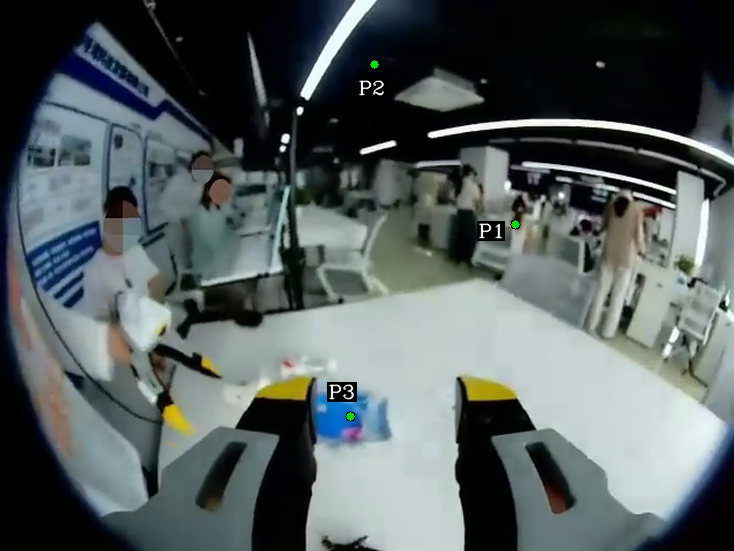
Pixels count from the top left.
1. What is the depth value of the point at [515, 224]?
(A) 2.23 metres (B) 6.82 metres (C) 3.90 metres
A
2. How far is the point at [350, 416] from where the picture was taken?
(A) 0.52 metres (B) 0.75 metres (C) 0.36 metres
C
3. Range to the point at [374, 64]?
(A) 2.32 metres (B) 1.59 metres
A
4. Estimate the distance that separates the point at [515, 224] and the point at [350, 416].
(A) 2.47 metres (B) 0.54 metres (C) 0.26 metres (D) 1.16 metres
A
